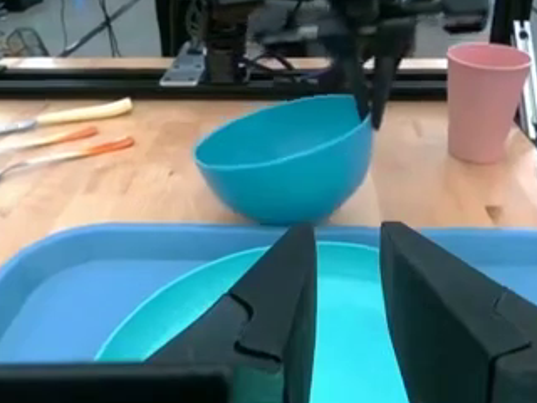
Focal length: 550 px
If the pink cup slid sideways at a constant speed, which way, left or right, would get it out of the photo later?
A) right
B) left
-> B
Suppose the tray at 61,296 gets flicked horizontally so it leaves the picture as soon as possible. Does it go right or left?
A) left
B) right
-> A
Which way should I slide the crop box to centre the pink cup, left or right?
A) right
B) left
-> A
